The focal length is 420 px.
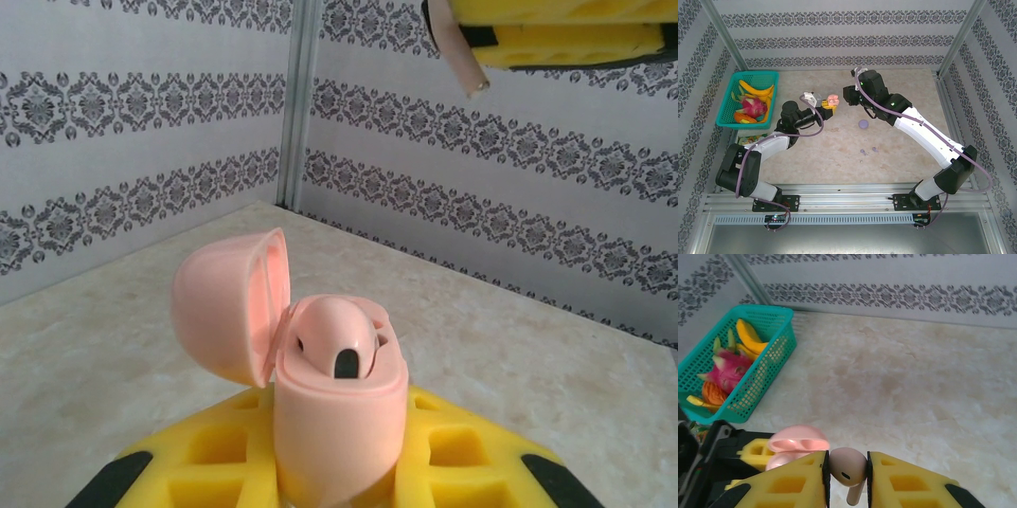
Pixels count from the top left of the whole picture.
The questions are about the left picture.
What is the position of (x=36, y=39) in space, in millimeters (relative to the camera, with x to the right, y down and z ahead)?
(-287, -212, 401)

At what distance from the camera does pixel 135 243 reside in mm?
589

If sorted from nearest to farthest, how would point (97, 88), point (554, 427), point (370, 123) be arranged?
point (554, 427), point (97, 88), point (370, 123)

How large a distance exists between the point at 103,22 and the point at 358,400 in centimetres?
54.3

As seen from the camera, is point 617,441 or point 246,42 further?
point 246,42

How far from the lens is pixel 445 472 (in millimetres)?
58

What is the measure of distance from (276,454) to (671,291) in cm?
75.5

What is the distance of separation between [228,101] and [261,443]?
26.38 inches

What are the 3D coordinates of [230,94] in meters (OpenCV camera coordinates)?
(-0.160, -0.259, 0.655)

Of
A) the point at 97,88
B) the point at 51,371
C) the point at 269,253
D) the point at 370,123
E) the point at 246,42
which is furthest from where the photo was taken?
the point at 370,123

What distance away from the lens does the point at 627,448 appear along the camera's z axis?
402 millimetres

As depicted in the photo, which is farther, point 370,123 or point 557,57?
point 370,123

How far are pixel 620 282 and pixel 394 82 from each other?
0.483 meters

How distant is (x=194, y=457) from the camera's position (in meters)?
0.066

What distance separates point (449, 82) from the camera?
0.663 m

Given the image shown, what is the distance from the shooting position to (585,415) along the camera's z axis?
0.433m

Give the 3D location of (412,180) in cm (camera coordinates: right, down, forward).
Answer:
(14.5, -13.9, 75.1)

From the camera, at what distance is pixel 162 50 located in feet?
1.721

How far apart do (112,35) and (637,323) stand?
83.1cm

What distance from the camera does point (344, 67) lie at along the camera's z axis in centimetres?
73.6

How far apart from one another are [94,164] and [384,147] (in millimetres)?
469

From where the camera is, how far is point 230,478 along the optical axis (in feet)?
0.188

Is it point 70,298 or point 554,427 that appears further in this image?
point 70,298
